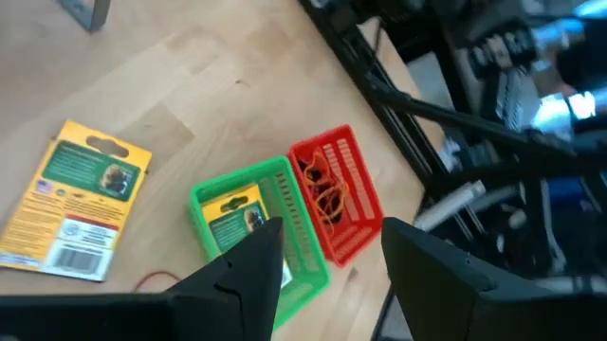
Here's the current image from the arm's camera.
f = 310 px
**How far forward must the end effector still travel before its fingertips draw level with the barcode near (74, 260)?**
That'd be 9.8 centimeters.

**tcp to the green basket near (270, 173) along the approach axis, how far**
Around 22.4 centimeters forward.

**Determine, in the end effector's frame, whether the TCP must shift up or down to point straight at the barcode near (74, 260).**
Shift down.

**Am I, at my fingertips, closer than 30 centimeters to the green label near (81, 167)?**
yes

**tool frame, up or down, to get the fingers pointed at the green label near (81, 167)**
Shift down.

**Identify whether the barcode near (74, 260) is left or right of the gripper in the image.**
Easy: left.

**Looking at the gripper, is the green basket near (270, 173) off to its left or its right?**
Left, judging by the image.

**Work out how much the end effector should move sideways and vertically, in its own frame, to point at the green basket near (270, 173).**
Go 5.0 centimeters left and 6.1 centimeters down.

